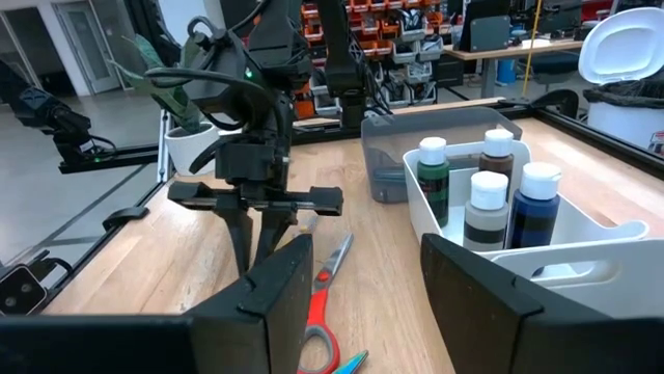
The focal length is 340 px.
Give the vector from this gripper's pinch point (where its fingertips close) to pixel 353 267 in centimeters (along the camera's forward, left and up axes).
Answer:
(23.8, -1.1, -6.2)

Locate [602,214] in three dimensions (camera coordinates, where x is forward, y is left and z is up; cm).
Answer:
(37.2, -30.2, -2.9)

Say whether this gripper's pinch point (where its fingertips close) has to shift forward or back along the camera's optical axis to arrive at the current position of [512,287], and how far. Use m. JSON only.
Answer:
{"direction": "back", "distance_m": 0.041}

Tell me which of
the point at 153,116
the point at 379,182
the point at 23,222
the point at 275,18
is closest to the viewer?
the point at 275,18

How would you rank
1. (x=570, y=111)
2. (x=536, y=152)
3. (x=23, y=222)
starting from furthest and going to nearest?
(x=23, y=222), (x=570, y=111), (x=536, y=152)

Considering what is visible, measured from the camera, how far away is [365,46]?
7.137ft

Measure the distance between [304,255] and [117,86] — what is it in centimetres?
644.1

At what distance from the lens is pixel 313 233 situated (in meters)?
0.412

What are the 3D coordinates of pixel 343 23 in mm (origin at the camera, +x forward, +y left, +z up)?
(575, -20, 283)

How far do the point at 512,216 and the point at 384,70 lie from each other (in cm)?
212.6

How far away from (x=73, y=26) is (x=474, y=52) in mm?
5481

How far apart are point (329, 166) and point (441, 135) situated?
192 mm

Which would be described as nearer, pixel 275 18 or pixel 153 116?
pixel 275 18

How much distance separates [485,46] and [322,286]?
2.256 meters

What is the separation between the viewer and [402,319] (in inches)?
11.05

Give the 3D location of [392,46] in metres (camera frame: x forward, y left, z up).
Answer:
(2.138, -0.386, 0.908)

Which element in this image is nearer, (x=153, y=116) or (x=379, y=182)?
(x=379, y=182)

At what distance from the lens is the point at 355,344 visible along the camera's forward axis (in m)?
0.265

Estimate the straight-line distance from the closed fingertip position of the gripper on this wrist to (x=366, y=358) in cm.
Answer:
18.1

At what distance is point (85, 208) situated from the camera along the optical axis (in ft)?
8.403

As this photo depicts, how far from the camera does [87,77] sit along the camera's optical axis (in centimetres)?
499.2

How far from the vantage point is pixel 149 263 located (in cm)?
39.4

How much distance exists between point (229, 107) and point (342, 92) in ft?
1.323

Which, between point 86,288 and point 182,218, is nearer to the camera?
point 86,288

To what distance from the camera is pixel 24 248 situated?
2139mm

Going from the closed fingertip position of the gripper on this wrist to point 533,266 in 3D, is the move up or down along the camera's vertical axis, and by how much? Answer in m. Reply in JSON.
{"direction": "down", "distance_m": 0.032}

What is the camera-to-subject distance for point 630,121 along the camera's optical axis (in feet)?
5.181
